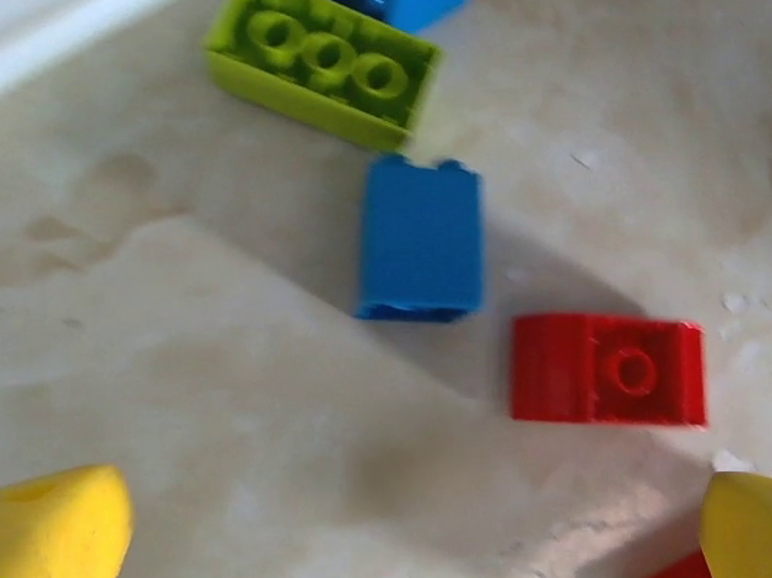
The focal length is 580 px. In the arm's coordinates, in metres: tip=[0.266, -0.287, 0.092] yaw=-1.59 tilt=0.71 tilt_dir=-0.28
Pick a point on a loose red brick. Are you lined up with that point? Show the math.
Loose red brick: at (609, 368)
Where the gripper would land, going straight down: (357, 465)
Gap right in the picture ≈ 0.069 m
Gap up in the picture ≈ 0.028 m
Picture right, in the arm's axes = (cos(yaw), sin(yaw)) = (cos(-1.59), sin(-1.59)) = (-0.019, -1.000)
Picture up, in the arm's axes = (-sin(yaw), cos(yaw)) = (1.000, -0.019)
Move = gap right × picture right + gap up × picture up = 0.069 × (-0.019, -1.000) + 0.028 × (1.000, -0.019) = (0.027, -0.070) m
Target = tip + move = (0.266, -0.287) + (0.027, -0.070) = (0.293, -0.357) m
Distance to move = √(0.027² + (-0.070)²) = 0.075 m
Lined up (within 0.02 m)? 0.075 ≥ 0.02, so no
